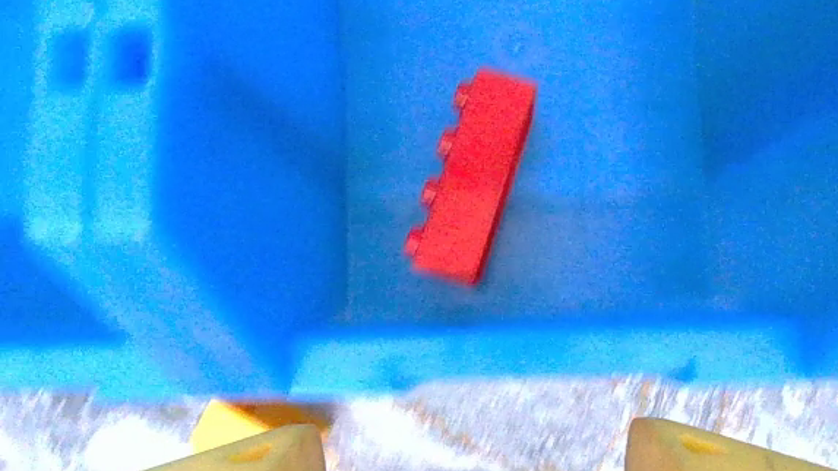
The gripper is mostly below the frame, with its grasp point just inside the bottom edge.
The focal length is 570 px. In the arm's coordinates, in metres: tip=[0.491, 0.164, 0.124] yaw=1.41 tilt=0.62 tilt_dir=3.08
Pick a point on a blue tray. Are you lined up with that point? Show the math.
Blue tray: pixel (511, 356)
Where the gripper would land if lowered vertically: (497, 388)
Offset right in the picture: about 0.005 m
Offset up in the picture: about 0.013 m
Picture right, in the arm's axes = (cos(yaw), sin(yaw)) = (cos(1.41), sin(1.41)) = (0.160, 0.987)
Picture up, in the arm's axes = (-sin(yaw), cos(yaw)) = (-0.987, 0.160)
Move = offset right * picture right + offset up * picture up = 0.005 * (0.160, 0.987) + 0.013 * (-0.987, 0.160) = (-0.012, 0.007) m
Target = tip + move = (0.491, 0.164) + (-0.012, 0.007) = (0.479, 0.171) m
Length of the move = sqrt((-0.012)^2 + 0.007^2) = 0.014 m
Lined up (within 0.02 m)? 0.014 < 0.02, so yes
